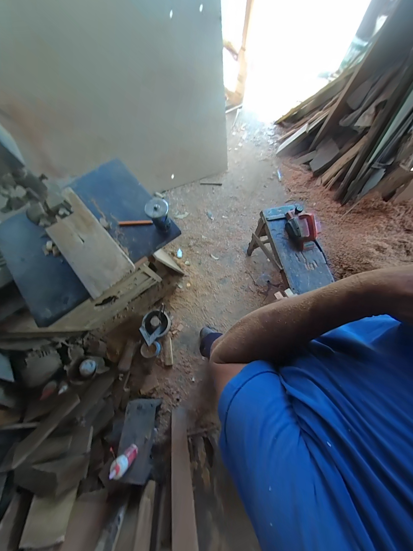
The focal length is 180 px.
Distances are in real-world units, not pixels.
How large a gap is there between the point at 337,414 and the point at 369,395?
1.24 inches

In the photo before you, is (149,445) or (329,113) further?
(329,113)

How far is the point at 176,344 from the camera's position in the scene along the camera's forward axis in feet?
4.67

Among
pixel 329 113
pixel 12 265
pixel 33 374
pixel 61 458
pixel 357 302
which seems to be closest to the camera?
pixel 357 302

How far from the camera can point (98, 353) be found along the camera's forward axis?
1.30m

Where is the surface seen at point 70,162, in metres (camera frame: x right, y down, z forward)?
(-1.327, -1.105, 1.744)

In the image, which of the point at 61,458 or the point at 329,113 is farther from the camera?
the point at 329,113

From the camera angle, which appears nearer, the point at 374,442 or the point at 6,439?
the point at 374,442

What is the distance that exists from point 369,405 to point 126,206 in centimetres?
86.5

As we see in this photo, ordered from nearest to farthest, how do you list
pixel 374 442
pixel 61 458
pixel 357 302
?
pixel 374 442 → pixel 357 302 → pixel 61 458

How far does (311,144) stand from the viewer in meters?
1.78

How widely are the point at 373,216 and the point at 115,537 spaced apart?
8.459 feet

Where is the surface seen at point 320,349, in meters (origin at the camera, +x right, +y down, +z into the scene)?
(0.146, 0.094, 0.229)

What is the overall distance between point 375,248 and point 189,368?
1.58 m

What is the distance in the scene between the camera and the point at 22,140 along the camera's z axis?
1340 millimetres

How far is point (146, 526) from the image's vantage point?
113.3 centimetres

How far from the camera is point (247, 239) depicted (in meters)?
1.75

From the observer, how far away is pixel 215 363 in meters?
0.27

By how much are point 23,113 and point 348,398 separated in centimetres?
222.2

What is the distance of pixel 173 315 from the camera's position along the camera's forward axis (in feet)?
4.87

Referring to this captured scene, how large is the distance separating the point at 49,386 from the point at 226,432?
1426mm

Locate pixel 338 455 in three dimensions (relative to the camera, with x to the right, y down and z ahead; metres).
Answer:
(0.095, 0.130, 0.129)

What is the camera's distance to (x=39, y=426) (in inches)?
46.57
